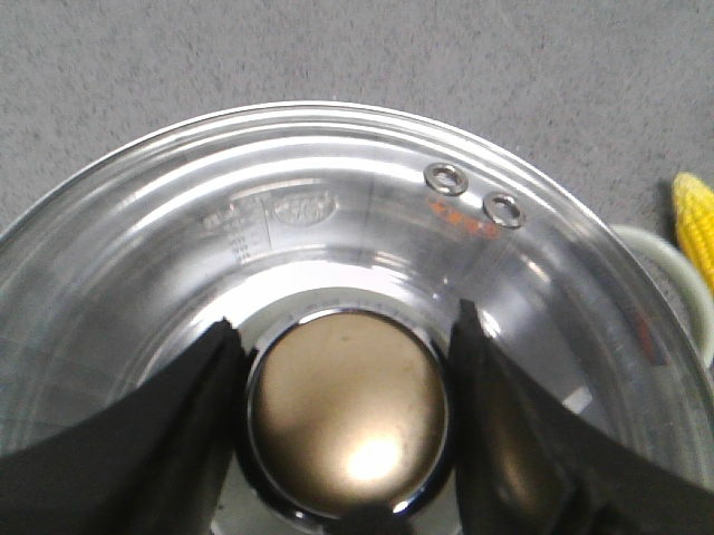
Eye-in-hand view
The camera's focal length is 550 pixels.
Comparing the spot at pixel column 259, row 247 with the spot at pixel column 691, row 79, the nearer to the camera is the spot at pixel column 259, row 247.
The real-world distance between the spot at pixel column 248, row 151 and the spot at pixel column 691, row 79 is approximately 39 cm.
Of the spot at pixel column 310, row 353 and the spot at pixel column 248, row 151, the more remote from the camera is the spot at pixel column 248, row 151.
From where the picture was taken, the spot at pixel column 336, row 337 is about 11 cm away.
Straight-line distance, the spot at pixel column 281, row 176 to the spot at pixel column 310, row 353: 11 cm.
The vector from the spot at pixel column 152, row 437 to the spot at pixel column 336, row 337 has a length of 4 cm.
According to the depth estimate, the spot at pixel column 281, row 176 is 21 cm from the camera.
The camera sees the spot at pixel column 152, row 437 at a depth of 7 cm.
